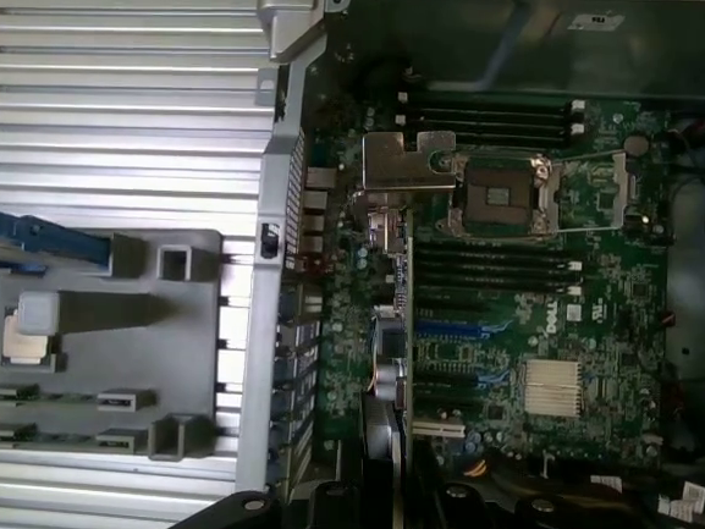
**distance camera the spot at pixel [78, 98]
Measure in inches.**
18.1 in.

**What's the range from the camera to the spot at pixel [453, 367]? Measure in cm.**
40.1 cm.

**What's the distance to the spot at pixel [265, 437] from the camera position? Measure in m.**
0.259 m.

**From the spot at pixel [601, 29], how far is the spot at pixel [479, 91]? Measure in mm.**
118 mm.

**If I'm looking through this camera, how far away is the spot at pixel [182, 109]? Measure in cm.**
45.1 cm.

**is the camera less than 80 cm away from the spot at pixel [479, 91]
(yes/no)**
Yes.

